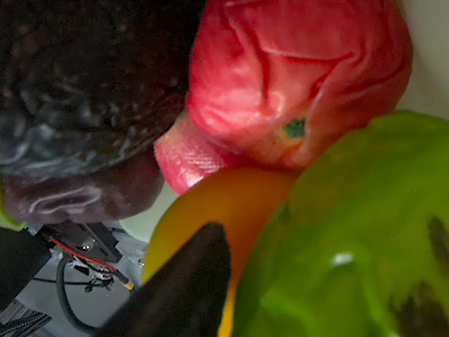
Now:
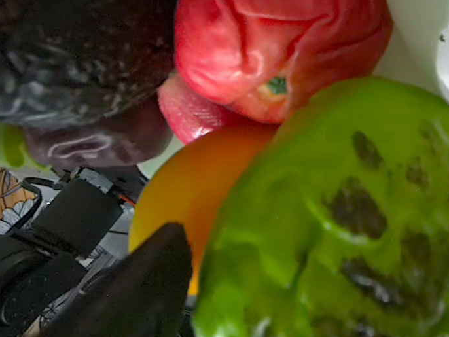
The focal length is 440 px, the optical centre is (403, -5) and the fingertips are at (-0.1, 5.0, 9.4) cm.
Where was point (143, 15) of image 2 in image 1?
[160, 53]
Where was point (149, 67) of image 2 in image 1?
[161, 109]
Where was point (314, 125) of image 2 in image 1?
[381, 190]
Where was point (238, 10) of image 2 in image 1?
[262, 48]
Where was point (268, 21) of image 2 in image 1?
[293, 59]
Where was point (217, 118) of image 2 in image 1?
[218, 166]
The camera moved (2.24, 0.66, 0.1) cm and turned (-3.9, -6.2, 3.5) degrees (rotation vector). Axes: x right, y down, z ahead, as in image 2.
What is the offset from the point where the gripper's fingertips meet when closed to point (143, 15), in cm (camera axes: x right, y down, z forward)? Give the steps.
Match in image 1: (160, 53)
Lens distortion: small
With the camera's turn undone = (160, 53) rotated by (3.9, 6.2, -3.5) degrees = (223, 33)
Parallax in x = 223 - 143 = 80 px
Pixels from centre = 223 - 403 = -180 px
Depth = (focal length · move right - pixels from centre · move ahead) / parallax = (440 · 2.24 - (-180) · 0.1) / 80 = (985.6 - (-18)) / 80 = 1003.6 / 80 = 12.5 cm
Right of the camera = (x - centre x) · depth / focal length = (143 - 403) · 12.5 / 440 = -7.4 cm
Down from the camera = (y - centre y) · depth / focal length = (15 - (-5)) · 12.5 / 440 = 0.6 cm
Offset = (right, down, depth) - fingertips = (-7.4, 0.6, 12.5) - (-0.1, 5.0, 9.4) = (-7.3, -4.4, 3.1) cm
Between the fingers? no
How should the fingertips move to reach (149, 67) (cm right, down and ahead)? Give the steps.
Match in image 1: (161, 109)
Lens distortion: small
With the camera's turn undone = (161, 109) rotated by (3.9, 6.2, -3.5) degrees = (229, 85)
Parallax in x = 229 - 149 = 80 px
Pixels from centre = 229 - 403 = -174 px
Depth = (focal length · move right - pixels from centre · move ahead) / parallax = (440 · 2.24 - (-174) · 0.1) / 80 = (985.6 - (-17.4)) / 80 = 1003 / 80 = 12.5 cm
Right of the camera = (x - centre x) · depth / focal length = (149 - 403) · 12.5 / 440 = -7.2 cm
Down from the camera = (y - centre y) · depth / focal length = (67 - (-5)) · 12.5 / 440 = 2.0 cm
Offset = (right, down, depth) - fingertips = (-7.2, 2.0, 12.5) - (-0.1, 5.0, 9.4) = (-7.1, -3.0, 3.1) cm
Between the fingers? no
